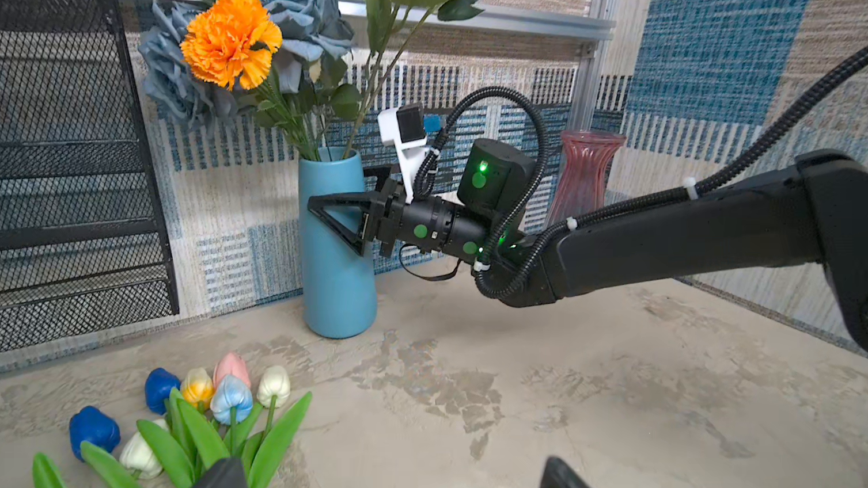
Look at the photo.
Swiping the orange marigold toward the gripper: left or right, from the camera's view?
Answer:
right
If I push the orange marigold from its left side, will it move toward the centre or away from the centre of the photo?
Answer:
toward the centre
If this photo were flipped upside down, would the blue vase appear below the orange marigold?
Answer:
no
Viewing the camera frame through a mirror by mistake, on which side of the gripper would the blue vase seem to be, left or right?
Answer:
right
